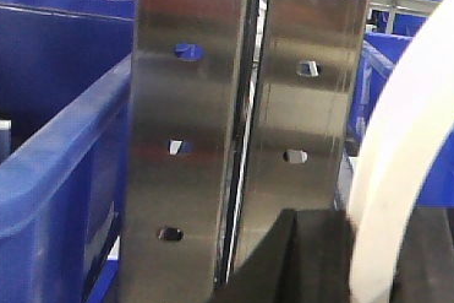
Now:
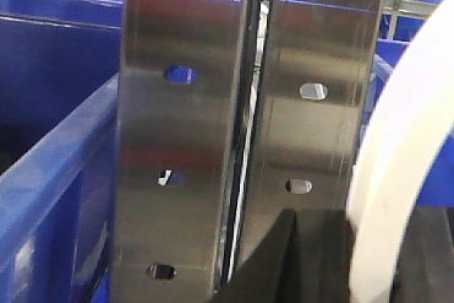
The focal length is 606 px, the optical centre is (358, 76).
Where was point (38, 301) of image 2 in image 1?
[57, 262]
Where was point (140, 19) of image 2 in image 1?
[151, 3]
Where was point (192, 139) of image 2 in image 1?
[198, 112]
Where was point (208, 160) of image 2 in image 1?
[213, 131]
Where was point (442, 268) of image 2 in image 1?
on the gripper
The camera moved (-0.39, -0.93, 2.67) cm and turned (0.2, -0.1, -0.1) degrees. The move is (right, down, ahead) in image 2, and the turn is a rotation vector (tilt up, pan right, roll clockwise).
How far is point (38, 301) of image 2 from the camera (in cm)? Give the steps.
In image 1: (57, 262)
Lens distortion: small
With the camera's turn undone = (57, 262) rotated by (-0.2, 0.1, 0.1) degrees = (58, 264)
Shift in y = 264 - 301 = -37 px
Pixels from centre = 264 - 76 = 188 px
Depth = (focal length × move down - pixels from centre × move ahead) / shift = (606 × (-0.93) - 188 × 2.67) / (-37) = (-563.58 - 501.96) / (-37) = -1065.54 / (-37) = 28.8 cm
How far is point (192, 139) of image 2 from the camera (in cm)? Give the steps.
In image 1: (198, 112)
Lens distortion: small
With the camera's turn undone = (198, 112) rotated by (-0.2, 0.1, 0.1) degrees = (199, 114)
Shift in y = 114 - 139 = -25 px
Pixels from centre = 114 - 76 = 38 px
Depth = (focal length × move down - pixels from centre × move ahead) / shift = (606 × (-0.93) - 38 × 2.67) / (-25) = (-563.58 - 101.46) / (-25) = -665.04 / (-25) = 26.6 cm
